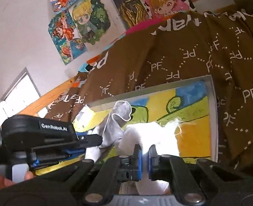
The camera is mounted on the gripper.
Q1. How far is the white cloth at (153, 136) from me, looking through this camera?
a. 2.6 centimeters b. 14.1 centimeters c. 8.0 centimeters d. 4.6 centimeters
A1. b. 14.1 centimeters

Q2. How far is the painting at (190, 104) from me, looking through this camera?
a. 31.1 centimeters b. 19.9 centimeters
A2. a. 31.1 centimeters

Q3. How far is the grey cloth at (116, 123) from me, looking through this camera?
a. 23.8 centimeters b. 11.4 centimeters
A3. a. 23.8 centimeters

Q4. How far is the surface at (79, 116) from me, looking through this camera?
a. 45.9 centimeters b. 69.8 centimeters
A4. a. 45.9 centimeters

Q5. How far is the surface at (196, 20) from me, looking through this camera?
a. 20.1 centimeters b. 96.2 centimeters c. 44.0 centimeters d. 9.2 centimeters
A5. c. 44.0 centimeters

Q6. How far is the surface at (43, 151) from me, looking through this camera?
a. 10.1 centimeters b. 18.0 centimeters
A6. b. 18.0 centimeters

